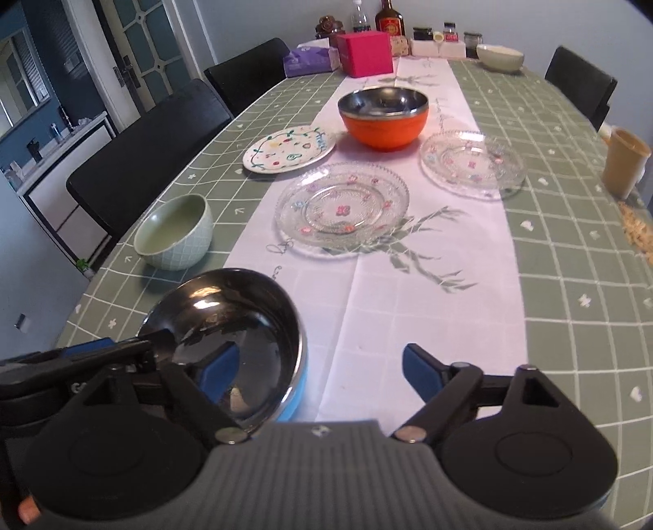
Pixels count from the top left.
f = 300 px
From the camera's viewpoint, the farther of pixel (196, 320) and pixel (391, 109) is pixel (391, 109).
In camera coordinates, pixel (512, 125) has a depth of 411 millimeters.
Along the camera's viewing axis, pixel (372, 142) is 377 millimeters out.
As the crow flies, pixel (305, 31) to pixel (512, 125) is 891 millimeters.
The range from the camera to pixel (133, 305) is 308 millimeters.
distance from pixel (133, 305) to pixel (391, 109) is roughly 437 millimeters
From the look of it, pixel (305, 31) is 875 millimeters from the camera.
